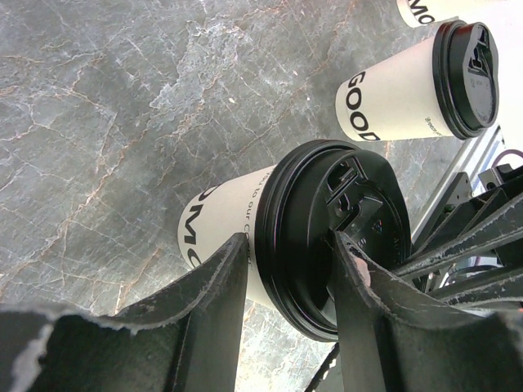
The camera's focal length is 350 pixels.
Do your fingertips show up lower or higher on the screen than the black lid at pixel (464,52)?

lower

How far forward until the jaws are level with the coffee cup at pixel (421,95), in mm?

about 143 millimetres

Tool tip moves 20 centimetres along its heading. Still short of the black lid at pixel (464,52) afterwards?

nope

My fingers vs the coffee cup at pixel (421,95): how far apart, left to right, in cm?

9.8 centimetres right

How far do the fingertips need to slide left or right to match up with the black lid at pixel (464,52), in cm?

12.1 centimetres right

